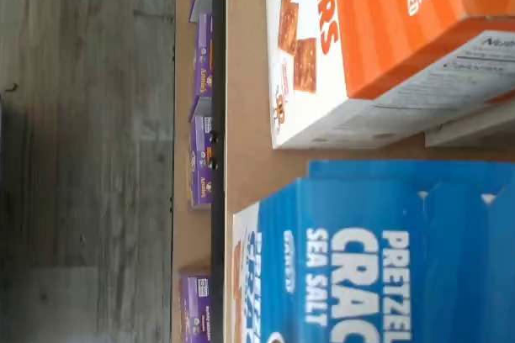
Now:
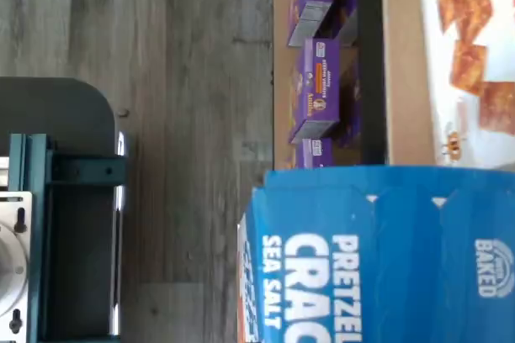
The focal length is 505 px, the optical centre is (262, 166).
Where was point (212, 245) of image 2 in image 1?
[108, 227]
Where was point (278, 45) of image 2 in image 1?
[179, 20]
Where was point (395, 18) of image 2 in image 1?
out of view
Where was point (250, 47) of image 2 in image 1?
[152, 22]
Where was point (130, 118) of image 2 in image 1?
[19, 92]
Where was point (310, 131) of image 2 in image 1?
[203, 108]
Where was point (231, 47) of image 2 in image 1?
[132, 21]
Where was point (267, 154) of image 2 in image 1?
[168, 133]
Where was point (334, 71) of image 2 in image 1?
hidden
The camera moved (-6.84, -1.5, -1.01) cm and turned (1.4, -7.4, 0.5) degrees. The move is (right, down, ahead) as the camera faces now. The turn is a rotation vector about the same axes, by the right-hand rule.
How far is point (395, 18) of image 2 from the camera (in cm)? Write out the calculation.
In image 1: out of view, so can't triangulate
Estimated depth ~ 36.3 cm
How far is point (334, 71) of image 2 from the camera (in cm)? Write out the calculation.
In image 1: hidden, so can't triangulate
Estimated depth ~ 83.8 cm
